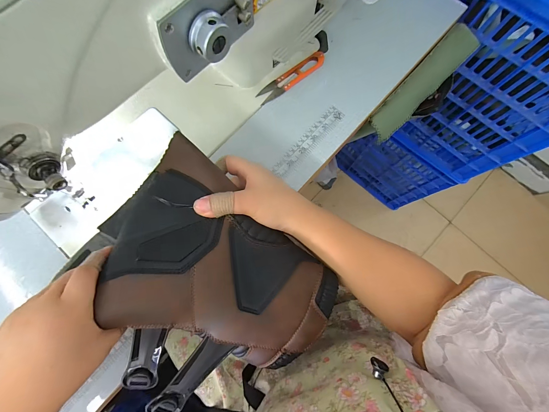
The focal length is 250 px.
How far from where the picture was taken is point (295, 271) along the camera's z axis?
25.9 centimetres

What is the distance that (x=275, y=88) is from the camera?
14.51 inches

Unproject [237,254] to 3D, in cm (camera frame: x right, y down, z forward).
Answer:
(-3.7, 4.9, 24.6)

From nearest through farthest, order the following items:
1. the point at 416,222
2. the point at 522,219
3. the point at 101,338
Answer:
the point at 101,338
the point at 416,222
the point at 522,219

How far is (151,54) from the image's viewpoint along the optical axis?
0.22 metres

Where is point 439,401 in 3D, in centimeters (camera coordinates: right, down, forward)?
(12.1, 14.4, 18.1)

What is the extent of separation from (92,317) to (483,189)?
1.47 meters

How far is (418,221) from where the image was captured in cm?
106.2

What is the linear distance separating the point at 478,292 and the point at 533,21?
424 millimetres

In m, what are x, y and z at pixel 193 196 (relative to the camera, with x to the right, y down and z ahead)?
(-0.081, -0.010, 0.249)

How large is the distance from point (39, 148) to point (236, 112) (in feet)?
0.75

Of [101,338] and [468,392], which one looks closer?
[468,392]

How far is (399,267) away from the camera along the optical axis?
0.27 metres

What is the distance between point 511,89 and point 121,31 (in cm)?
62.0

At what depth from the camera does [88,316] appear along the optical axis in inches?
8.42

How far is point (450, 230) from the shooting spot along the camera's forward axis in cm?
102.9

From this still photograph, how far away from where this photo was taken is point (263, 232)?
0.26m

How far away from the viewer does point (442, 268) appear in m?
1.03

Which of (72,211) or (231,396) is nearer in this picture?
(72,211)

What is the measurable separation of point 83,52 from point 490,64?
24.22 inches

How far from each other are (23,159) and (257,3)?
0.858ft

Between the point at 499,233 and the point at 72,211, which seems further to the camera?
the point at 499,233

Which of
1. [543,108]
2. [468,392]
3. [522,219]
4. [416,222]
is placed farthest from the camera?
[522,219]
